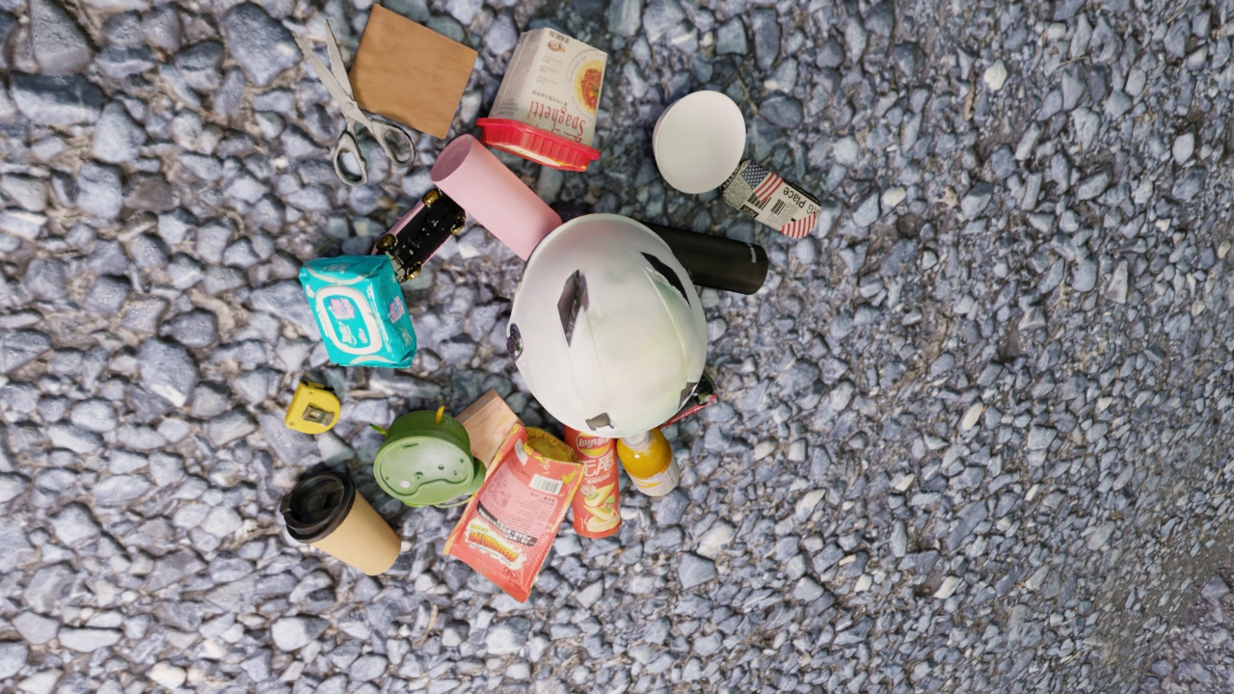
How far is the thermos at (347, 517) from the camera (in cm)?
106.1
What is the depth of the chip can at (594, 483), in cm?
117.4
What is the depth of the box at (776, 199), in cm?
114.5
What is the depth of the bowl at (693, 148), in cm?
104.0
